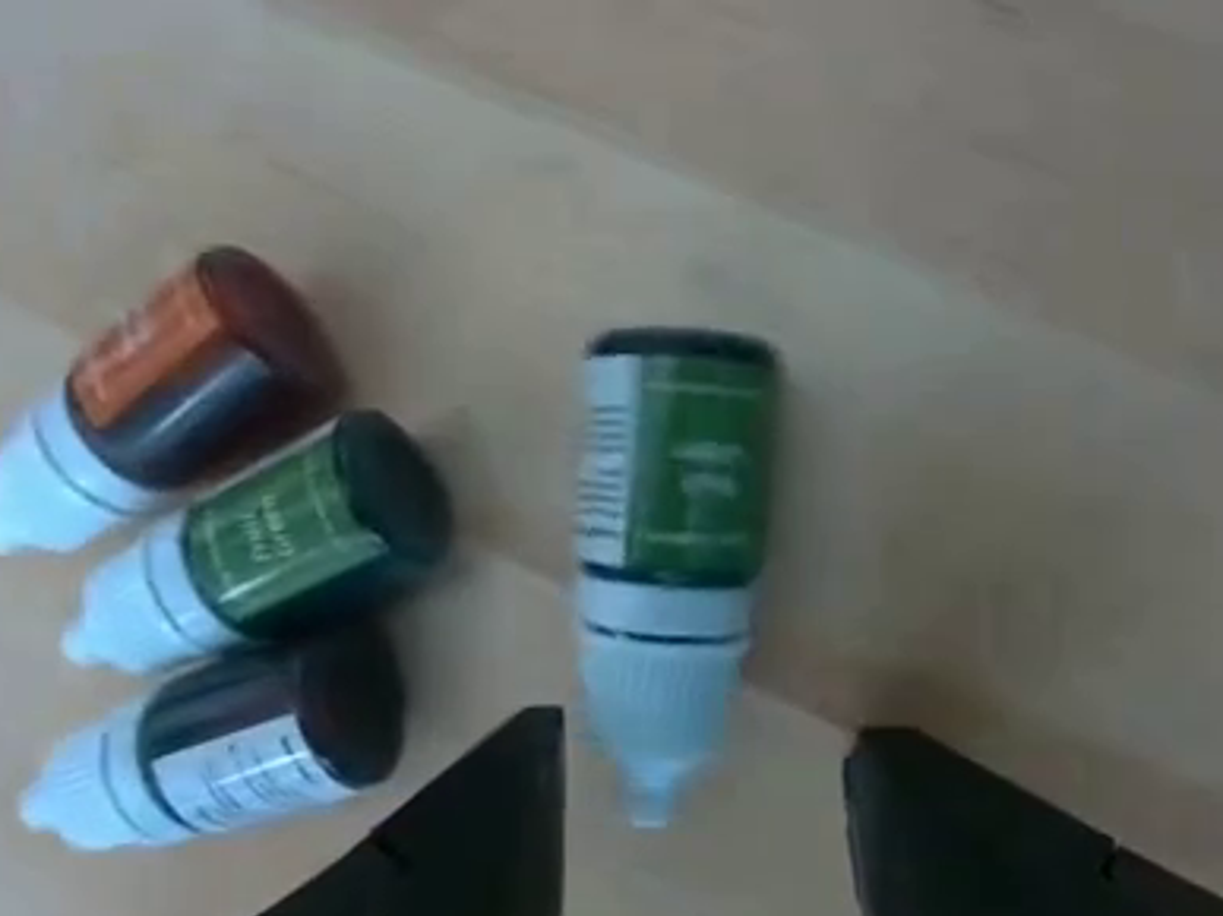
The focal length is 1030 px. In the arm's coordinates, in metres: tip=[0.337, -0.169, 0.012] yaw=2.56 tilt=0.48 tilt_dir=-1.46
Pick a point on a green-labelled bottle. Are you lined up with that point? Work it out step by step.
Green-labelled bottle: at (674, 522)
Spot straight below the gripper: (719, 757)
Error right in the picture ~ 0.000 m
Error up in the picture ~ 0.024 m
Picture right, in the arm's axes = (cos(yaw), sin(yaw)) = (cos(2.56), sin(2.56)) = (-0.836, 0.549)
Picture up, in the arm's axes = (-sin(yaw), cos(yaw)) = (-0.549, -0.836)
Move = error right * picture right + error up * picture up = 0.000 * (-0.836, 0.549) + 0.024 * (-0.549, -0.836) = (-0.013, -0.020) m
Goal = tip + move = (0.337, -0.169) + (-0.013, -0.020) = (0.324, -0.189) m
Distance to move = sqrt((-0.013)**2 + (-0.020)**2) = 0.024 m
Lined up (within 0.02 m)? 0.024 >= 0.02, so no
